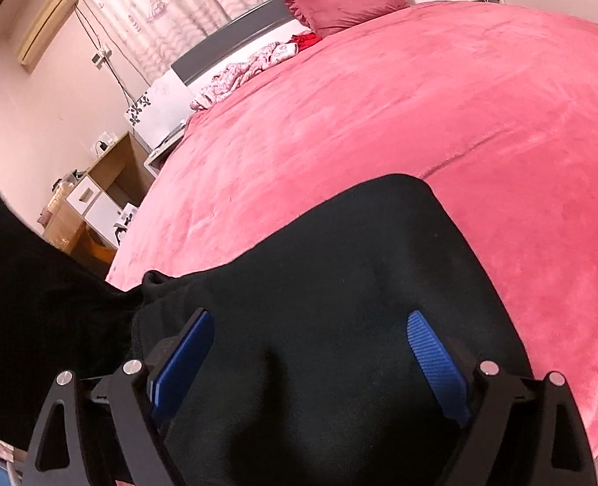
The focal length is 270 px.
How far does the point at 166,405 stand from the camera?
0.063 meters

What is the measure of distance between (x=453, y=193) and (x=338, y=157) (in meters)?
0.138

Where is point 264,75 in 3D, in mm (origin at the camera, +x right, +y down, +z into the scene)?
(-159, -744, 1038)

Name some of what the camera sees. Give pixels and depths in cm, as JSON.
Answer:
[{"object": "pink bed", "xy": [442, 122], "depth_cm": 22.6}]

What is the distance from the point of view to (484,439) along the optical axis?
39 mm

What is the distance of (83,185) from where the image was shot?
1.223 m

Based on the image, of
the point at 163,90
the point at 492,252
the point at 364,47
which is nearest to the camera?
the point at 492,252

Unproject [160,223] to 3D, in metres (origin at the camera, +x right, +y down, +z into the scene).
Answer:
(-0.257, -0.036, 0.458)

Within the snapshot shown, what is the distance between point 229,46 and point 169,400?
1849 mm

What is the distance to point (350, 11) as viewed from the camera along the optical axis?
1.114 m

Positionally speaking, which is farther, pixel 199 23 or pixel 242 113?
pixel 199 23

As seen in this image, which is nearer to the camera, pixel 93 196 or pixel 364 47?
pixel 364 47

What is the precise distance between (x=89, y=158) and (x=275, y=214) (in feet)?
7.589

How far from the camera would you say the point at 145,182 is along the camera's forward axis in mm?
1966

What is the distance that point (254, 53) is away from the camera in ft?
4.378

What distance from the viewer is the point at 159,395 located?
0.063m

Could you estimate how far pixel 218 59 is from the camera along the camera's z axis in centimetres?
138.6

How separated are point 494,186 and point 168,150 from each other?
6.360 ft
